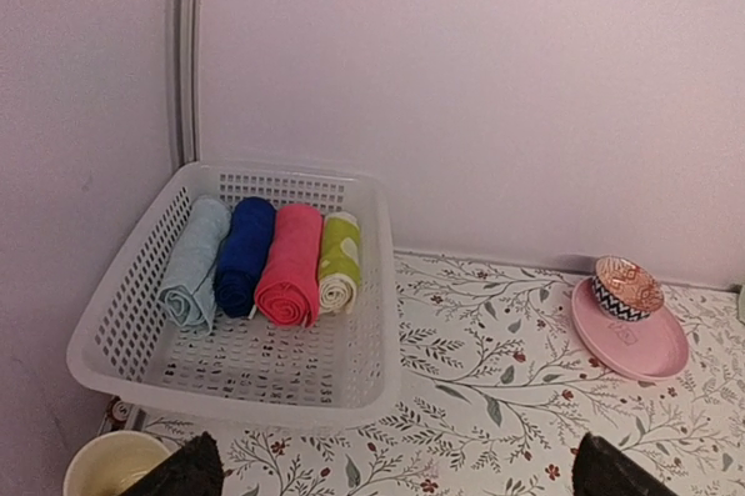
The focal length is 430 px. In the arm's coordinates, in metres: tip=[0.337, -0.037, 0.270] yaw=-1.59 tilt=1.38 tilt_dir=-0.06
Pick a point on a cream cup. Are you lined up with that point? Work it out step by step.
Cream cup: at (113, 475)
Spot straight below the gripper: below the picture
Offset right in the picture ~ -0.180 m
Offset up in the picture ~ 0.052 m
Picture right, in the arm's axes = (cos(yaw), sin(yaw)) = (cos(-1.59), sin(-1.59)) = (-0.019, -1.000)
Picture up, in the arm's axes = (-sin(yaw), cos(yaw)) = (1.000, -0.019)
Move = offset right * picture right + offset up * picture up = -0.180 * (-0.019, -1.000) + 0.052 * (1.000, -0.019) = (0.055, 0.179) m
Target = tip + move = (0.337, -0.037) + (0.055, 0.179) = (0.392, 0.142) m
Length of the move = sqrt(0.055**2 + 0.179**2) = 0.187 m
Lined up (within 0.02 m)? 0.187 >= 0.02, so no
